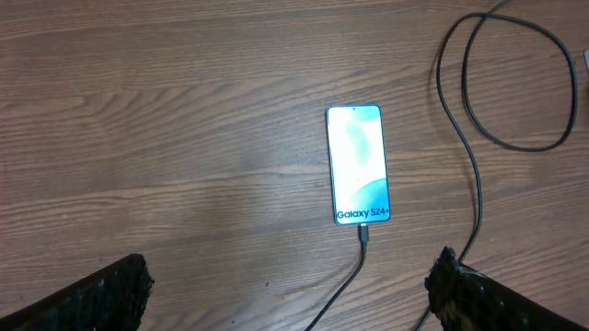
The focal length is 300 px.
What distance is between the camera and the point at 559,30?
460 millimetres

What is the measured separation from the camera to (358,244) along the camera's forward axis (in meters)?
0.397

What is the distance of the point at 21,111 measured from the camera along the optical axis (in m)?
0.363

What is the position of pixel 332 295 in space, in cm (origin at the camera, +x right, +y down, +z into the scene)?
(4.9, 16.9, 38.9)

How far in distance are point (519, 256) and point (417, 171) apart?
19.4cm

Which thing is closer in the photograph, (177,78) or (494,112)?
(177,78)

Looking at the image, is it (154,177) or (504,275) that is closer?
(154,177)

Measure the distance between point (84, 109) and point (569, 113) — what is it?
2.249 ft

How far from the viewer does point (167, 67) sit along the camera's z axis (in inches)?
15.25

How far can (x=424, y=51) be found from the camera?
43.1cm

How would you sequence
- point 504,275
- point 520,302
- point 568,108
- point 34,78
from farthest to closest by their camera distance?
1. point 568,108
2. point 504,275
3. point 34,78
4. point 520,302

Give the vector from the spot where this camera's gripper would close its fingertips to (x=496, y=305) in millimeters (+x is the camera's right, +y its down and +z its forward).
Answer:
(49, -1, -25)

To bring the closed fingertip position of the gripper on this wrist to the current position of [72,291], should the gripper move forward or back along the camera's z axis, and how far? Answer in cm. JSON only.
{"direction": "back", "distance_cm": 2.8}

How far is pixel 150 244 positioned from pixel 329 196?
234 mm

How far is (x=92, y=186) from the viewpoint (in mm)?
365

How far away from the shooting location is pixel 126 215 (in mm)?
367

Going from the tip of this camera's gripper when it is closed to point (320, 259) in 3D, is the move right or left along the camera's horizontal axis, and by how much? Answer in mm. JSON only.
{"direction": "right", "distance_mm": 34}

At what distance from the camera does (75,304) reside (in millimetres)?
65

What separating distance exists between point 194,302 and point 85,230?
159 mm

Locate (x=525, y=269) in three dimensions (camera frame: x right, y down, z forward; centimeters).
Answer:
(32.8, 14.8, 42.2)

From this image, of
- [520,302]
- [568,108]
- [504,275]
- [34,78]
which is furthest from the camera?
[568,108]

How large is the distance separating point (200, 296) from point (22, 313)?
0.344 m

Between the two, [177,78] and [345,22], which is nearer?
[177,78]

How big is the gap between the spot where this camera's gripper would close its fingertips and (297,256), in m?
0.304

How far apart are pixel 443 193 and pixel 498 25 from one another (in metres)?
0.273

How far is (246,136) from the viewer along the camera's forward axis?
392mm

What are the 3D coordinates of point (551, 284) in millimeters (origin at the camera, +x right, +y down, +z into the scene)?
(368, 170, 425)
